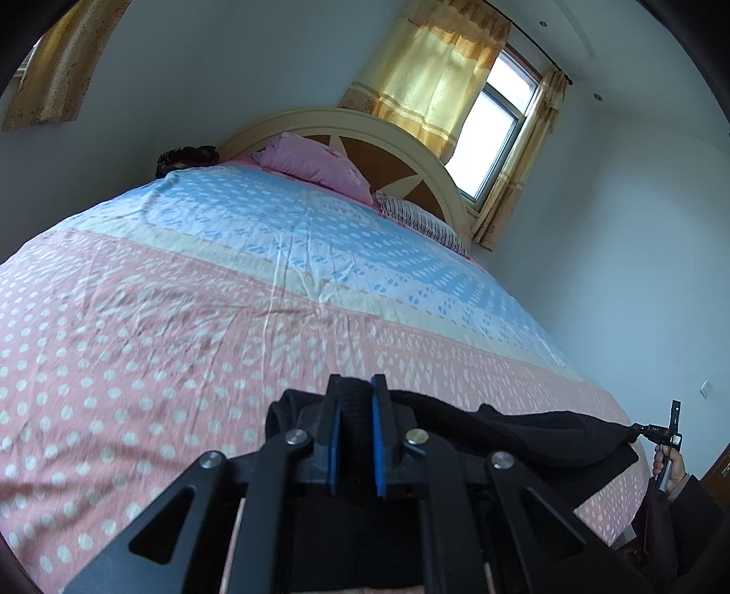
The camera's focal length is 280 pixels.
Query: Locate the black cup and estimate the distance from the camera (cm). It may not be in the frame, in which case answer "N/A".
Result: N/A
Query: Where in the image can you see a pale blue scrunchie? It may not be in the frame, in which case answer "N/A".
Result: N/A
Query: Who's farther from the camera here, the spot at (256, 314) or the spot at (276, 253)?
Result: The spot at (276, 253)
